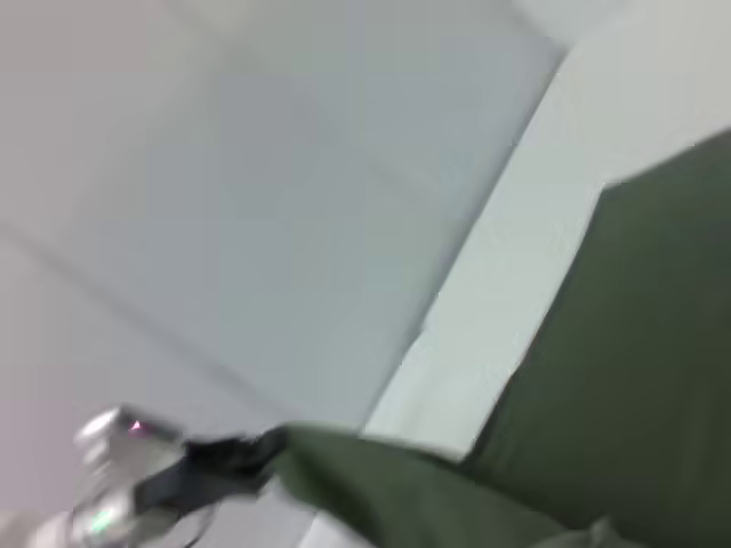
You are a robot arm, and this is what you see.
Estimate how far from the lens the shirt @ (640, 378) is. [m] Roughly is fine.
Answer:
Approximately 0.53 meters.
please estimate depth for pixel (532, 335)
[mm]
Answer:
Approximately 724 millimeters.
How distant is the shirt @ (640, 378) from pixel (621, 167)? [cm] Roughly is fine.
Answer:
Approximately 33 centimeters.
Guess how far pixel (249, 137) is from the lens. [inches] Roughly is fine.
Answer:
Approximately 40 inches.
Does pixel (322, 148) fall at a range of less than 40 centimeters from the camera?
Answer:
No.
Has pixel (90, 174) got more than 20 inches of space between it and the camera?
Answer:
Yes.
